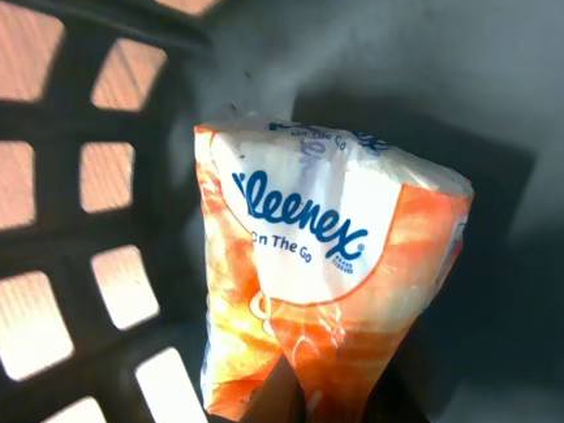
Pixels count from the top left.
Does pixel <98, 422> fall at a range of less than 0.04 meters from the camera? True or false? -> False
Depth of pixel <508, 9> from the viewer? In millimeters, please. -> About 80 millimeters
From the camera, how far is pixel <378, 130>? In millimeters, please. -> About 97 millimeters
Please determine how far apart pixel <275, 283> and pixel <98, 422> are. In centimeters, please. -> About 5.9 centimeters
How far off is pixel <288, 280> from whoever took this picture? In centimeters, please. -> About 7.2 centimeters
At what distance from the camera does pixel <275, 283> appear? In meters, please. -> About 0.073 meters
